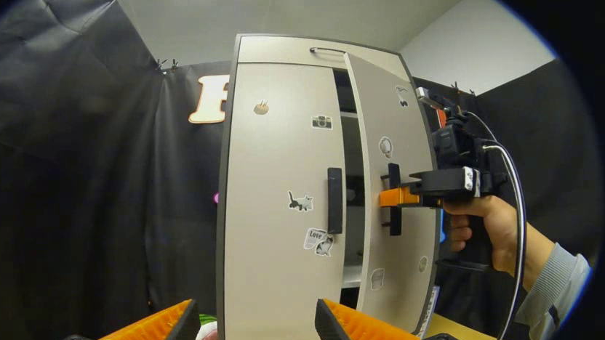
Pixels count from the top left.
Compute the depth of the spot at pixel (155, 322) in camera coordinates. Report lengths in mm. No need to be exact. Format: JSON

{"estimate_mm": 79}

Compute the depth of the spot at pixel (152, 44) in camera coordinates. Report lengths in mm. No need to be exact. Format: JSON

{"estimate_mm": 1412}

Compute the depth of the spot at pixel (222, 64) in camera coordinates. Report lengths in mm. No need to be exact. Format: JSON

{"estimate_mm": 996}

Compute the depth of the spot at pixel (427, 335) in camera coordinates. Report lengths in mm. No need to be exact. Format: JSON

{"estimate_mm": 497}

